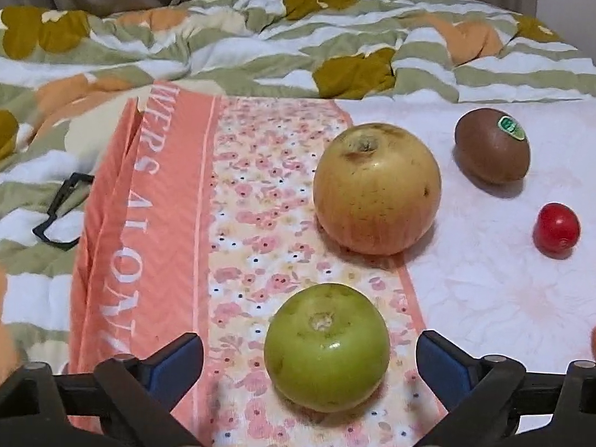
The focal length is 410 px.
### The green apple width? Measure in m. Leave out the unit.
0.050

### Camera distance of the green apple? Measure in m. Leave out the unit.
0.147

